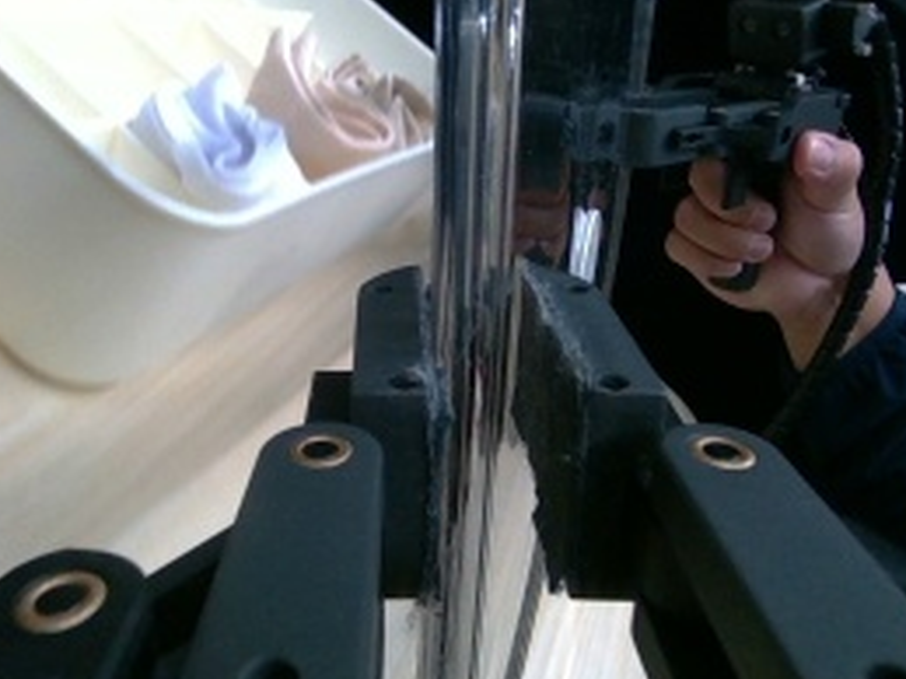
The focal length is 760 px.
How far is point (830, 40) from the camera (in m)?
0.355
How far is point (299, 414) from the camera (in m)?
0.267
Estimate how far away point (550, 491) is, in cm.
8.6
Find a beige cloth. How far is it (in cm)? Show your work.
Location: (351, 113)
Edges: (257, 80), (394, 149)
Span in the image = √((394 - 257)² + (149 - 80)²) = 153 px
True span ≈ 5.8 cm
Distance = focal length · true span / span in the image = 760 · 5.8 / 153 = 28.8 cm
